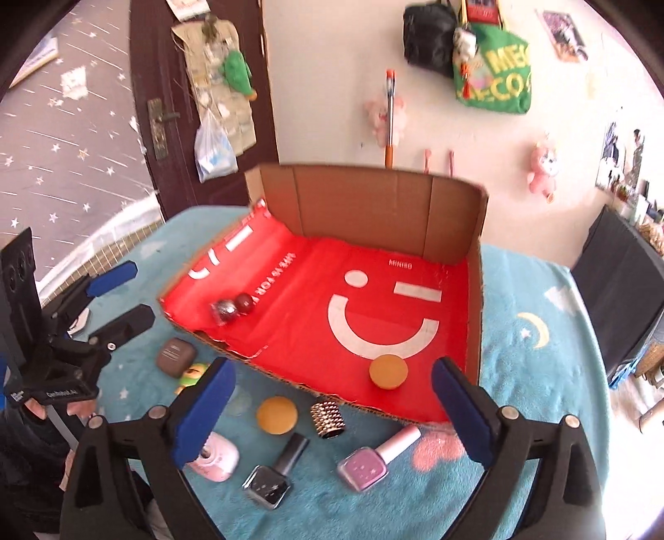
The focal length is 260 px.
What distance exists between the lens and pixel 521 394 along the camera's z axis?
0.201 metres

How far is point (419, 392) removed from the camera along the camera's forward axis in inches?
8.77

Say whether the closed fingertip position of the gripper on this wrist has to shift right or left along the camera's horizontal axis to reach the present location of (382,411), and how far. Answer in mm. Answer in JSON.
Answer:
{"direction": "right", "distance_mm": 45}

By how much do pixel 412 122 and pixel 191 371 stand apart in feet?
3.964

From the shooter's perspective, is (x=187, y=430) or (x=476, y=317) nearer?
(x=187, y=430)

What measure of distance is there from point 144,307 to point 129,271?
0.096 metres

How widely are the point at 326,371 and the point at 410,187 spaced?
0.255 meters

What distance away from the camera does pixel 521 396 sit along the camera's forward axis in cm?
20.0

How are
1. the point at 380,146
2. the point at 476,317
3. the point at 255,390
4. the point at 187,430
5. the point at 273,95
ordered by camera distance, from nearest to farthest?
the point at 187,430
the point at 476,317
the point at 255,390
the point at 380,146
the point at 273,95

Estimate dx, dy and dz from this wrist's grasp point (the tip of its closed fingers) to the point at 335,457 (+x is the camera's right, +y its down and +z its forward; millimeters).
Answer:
(1, 111, 58)

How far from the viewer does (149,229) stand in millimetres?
734

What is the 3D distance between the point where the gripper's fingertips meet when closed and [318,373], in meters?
0.132

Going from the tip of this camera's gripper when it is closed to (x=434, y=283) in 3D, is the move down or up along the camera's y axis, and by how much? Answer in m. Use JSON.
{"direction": "up", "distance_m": 0.043}

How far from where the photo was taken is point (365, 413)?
21.8 cm

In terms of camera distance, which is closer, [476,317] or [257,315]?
[476,317]

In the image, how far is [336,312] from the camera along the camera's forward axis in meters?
0.308

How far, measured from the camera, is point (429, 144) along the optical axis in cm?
97.0

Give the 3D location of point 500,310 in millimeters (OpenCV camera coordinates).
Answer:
(231, 31, 295)

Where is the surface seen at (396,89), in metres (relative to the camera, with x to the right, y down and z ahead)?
(0.286, -0.882, 0.851)

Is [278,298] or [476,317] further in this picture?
[278,298]

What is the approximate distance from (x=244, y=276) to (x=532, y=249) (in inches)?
53.19

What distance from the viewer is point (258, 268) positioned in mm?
382

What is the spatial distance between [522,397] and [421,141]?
44.47 inches

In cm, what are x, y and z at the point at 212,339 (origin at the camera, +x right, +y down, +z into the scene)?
(-14.1, 6.0, 27.0)

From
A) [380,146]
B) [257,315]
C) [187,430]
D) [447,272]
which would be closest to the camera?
[187,430]

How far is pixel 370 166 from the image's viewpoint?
31.6 cm
